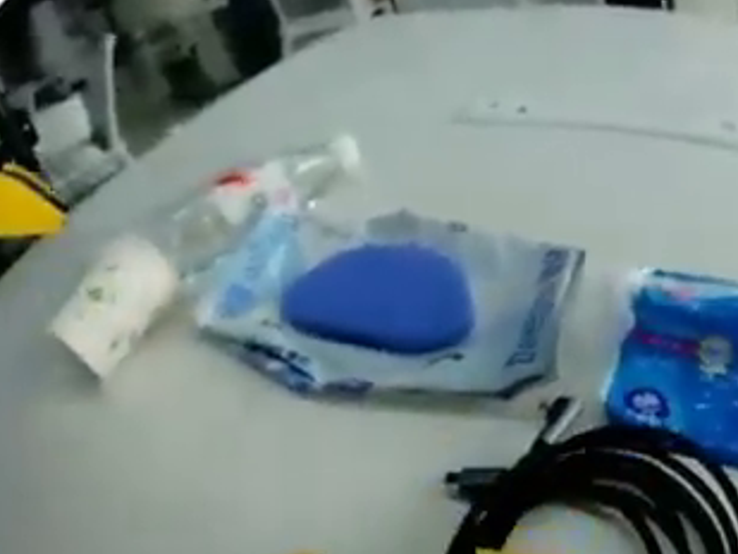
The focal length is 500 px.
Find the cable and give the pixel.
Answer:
[631,524]

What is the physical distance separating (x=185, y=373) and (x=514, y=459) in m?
0.189

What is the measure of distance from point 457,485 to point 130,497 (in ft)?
0.527

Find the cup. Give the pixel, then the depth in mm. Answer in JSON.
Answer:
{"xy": [118, 302], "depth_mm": 270}

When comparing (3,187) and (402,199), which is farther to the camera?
(402,199)

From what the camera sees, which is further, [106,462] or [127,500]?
[106,462]

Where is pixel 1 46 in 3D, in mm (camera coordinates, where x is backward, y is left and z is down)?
(-3285, 3253, -2167)

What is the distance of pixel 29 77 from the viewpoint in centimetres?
361.2

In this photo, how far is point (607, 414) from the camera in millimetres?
186

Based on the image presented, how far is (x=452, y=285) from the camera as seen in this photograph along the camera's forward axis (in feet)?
0.855

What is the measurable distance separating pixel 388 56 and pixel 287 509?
0.687m

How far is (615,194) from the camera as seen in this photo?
0.310 m

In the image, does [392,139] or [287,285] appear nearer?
[287,285]

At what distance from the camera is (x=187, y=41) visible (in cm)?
389.4

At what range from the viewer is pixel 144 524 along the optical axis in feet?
0.661

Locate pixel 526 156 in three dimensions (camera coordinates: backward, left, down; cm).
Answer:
(-37.4, -12.2, -9.6)

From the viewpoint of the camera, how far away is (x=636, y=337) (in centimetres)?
20.1

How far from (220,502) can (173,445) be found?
1.94 inches

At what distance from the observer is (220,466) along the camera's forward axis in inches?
8.64
